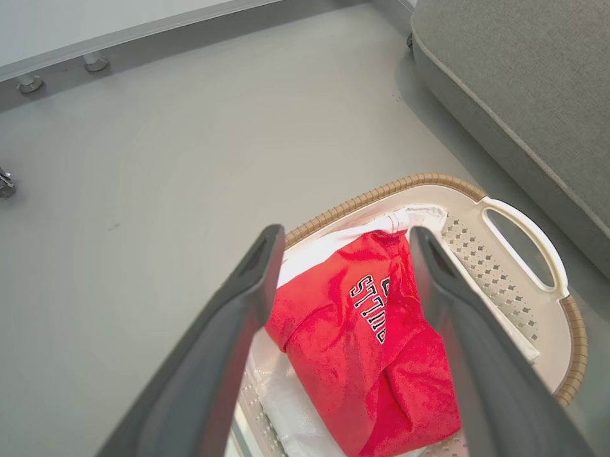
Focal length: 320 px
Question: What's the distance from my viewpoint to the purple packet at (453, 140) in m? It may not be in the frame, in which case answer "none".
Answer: none

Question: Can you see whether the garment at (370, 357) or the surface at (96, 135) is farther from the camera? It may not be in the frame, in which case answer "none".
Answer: The surface at (96, 135).

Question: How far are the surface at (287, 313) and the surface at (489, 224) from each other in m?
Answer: 0.209 m.

